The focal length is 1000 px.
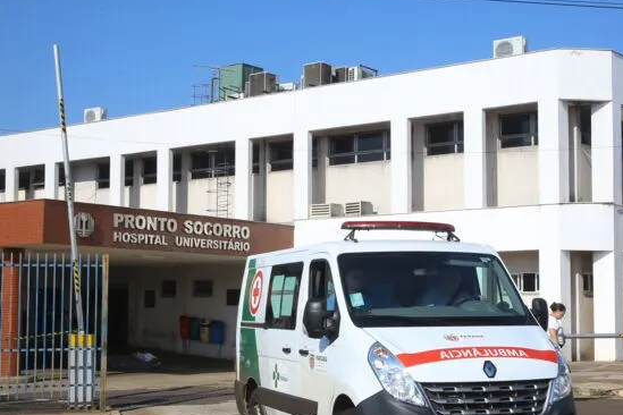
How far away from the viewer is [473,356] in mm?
8172

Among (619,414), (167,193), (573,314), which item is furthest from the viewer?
(167,193)

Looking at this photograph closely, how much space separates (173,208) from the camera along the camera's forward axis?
3569 centimetres

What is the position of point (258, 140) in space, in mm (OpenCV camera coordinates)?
(-1787, -2262, 33563)

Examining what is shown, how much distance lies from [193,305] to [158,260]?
4.39 metres

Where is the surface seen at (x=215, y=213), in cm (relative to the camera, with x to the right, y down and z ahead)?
(-333, 22, 3457)

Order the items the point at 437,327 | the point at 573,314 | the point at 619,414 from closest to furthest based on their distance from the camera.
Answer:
1. the point at 437,327
2. the point at 619,414
3. the point at 573,314

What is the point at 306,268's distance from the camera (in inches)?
396

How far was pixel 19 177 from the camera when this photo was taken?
40.8 meters

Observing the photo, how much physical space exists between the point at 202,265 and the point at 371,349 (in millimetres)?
25596

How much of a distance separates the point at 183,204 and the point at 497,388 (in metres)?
28.6

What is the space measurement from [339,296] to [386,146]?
22.3 metres

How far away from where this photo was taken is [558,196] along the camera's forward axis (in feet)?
88.5

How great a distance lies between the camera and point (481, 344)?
835cm

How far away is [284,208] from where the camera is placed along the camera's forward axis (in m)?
33.5

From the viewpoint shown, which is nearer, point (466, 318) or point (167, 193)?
point (466, 318)

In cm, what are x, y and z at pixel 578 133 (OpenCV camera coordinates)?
(753, -210, 2810)

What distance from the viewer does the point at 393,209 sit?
29.8m

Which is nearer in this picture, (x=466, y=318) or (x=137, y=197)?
(x=466, y=318)

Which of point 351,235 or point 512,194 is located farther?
point 512,194

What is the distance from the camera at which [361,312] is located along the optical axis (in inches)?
351

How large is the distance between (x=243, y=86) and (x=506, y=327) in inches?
1182

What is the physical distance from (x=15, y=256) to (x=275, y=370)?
1499 cm
